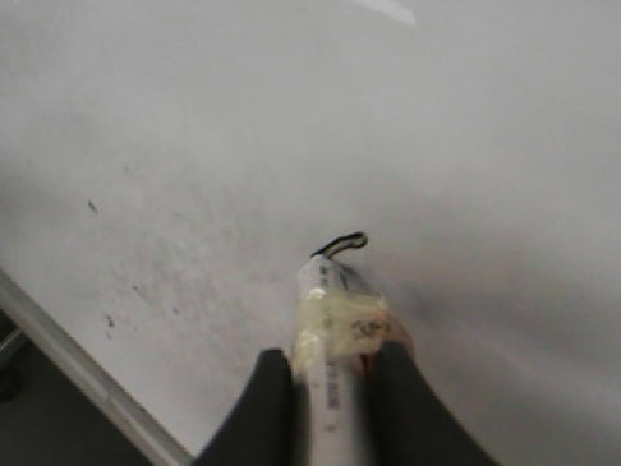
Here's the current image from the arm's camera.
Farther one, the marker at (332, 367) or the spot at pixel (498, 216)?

the spot at pixel (498, 216)

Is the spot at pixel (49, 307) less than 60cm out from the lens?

yep

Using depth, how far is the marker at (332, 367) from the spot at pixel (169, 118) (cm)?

approx. 15.9cm

